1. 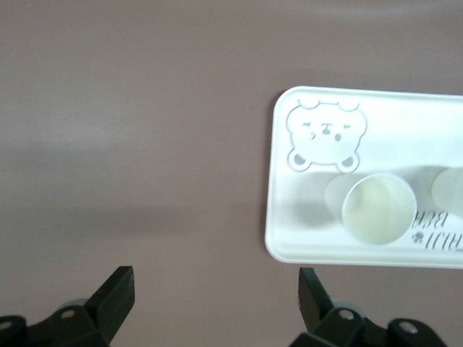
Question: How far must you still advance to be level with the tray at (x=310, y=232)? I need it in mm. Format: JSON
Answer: {"result_mm": 202}

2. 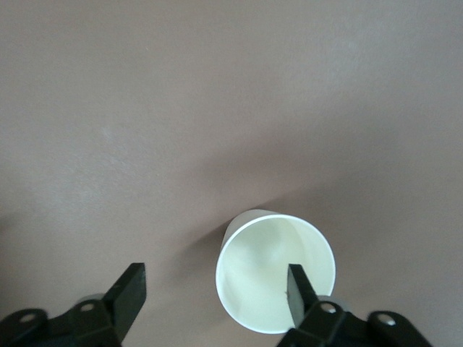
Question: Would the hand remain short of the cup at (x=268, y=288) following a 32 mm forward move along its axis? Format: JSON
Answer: {"result": true}

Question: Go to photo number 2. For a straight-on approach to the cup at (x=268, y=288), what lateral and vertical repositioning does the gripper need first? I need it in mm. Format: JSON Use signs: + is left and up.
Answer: {"left_mm": -38, "up_mm": -34}

